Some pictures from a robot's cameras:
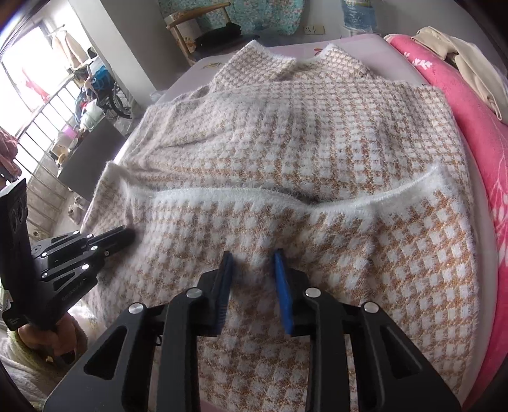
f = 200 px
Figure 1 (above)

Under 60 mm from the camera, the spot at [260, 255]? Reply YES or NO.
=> NO
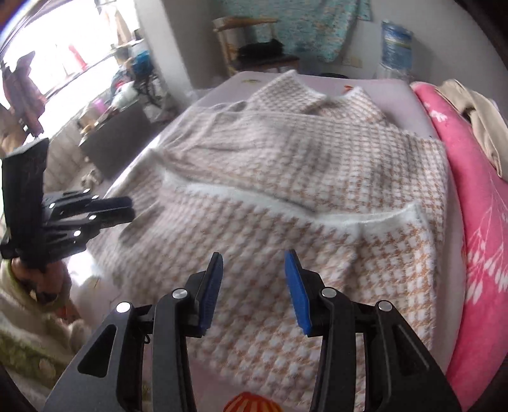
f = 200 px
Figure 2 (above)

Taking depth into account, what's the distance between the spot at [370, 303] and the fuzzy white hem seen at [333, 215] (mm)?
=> 85 mm
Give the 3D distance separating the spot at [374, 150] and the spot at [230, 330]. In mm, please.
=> 250 mm
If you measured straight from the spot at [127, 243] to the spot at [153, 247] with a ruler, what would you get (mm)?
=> 50 mm
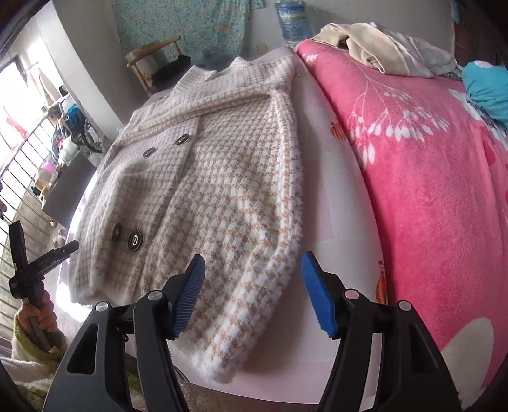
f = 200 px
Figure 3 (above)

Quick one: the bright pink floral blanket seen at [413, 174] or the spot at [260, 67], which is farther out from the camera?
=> the spot at [260, 67]
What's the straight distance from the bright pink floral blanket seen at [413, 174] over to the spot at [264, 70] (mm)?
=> 353 mm
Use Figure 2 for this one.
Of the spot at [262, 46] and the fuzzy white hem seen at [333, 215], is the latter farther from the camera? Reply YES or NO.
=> NO
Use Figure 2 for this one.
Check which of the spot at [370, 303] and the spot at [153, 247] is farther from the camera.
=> the spot at [153, 247]
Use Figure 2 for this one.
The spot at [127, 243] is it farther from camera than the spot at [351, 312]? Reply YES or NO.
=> YES
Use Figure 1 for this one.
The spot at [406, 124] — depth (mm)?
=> 131 mm
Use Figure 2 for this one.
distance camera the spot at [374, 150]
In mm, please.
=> 201 mm
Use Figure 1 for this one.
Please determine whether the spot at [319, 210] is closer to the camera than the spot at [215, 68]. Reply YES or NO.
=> YES
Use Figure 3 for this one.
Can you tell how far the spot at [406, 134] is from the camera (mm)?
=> 156 mm
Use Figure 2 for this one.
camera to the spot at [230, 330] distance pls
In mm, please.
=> 133 mm
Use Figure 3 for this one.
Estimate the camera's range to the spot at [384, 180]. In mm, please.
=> 167 mm
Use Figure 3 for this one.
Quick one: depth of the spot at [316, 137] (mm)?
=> 219 mm
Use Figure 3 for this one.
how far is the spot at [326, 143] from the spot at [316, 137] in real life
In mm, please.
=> 17 mm
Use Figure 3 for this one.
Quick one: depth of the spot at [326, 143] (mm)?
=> 211 mm
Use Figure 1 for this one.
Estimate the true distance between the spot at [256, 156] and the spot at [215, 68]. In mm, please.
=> 410 mm
